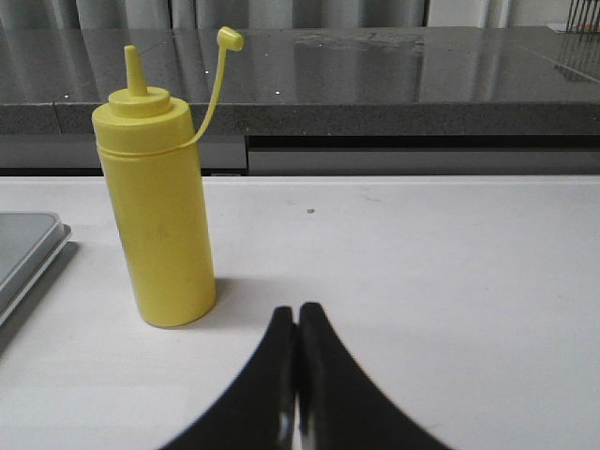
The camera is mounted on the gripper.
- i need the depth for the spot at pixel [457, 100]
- 542mm, roughly.
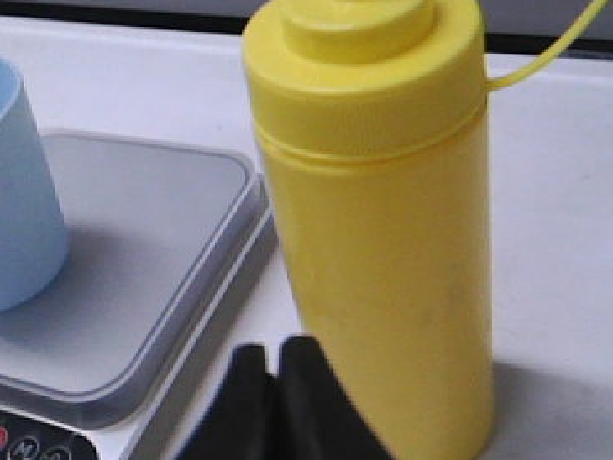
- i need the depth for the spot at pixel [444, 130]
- 195mm, roughly.
